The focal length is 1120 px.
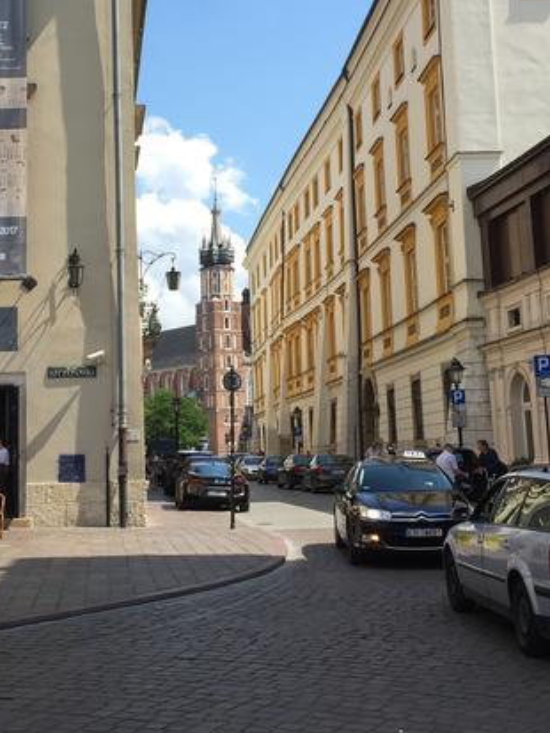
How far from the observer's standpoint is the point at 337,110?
53874mm

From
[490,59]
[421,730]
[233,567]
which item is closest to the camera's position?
[421,730]

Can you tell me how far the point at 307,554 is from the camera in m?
17.8

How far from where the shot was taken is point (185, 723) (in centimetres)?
718

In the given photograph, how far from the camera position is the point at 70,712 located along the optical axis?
7.50 metres

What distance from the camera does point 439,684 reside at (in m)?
8.30

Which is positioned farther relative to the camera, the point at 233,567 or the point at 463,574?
the point at 233,567

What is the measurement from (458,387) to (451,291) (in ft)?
11.8

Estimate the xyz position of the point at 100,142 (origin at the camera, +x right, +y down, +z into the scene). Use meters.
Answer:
(-3.55, -4.54, 22.38)

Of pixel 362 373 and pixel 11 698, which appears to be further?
pixel 362 373

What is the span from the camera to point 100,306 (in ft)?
72.0

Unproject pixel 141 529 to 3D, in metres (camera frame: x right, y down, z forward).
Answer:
(-2.50, 3.01, 21.15)

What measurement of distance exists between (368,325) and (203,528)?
2597 centimetres

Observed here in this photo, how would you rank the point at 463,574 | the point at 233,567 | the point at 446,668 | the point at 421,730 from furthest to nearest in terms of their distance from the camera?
the point at 233,567 > the point at 463,574 > the point at 446,668 > the point at 421,730

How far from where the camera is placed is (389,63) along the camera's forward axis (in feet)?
140

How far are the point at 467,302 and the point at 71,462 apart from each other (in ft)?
50.8

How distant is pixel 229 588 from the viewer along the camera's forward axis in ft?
44.9

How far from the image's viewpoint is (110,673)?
28.8 ft

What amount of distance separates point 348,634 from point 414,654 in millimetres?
1031

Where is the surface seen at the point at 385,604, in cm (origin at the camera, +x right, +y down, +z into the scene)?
(116, 250, 1231)

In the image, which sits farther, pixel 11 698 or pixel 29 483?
pixel 29 483

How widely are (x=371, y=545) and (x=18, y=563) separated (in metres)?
4.92

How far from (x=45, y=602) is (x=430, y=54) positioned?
27922mm
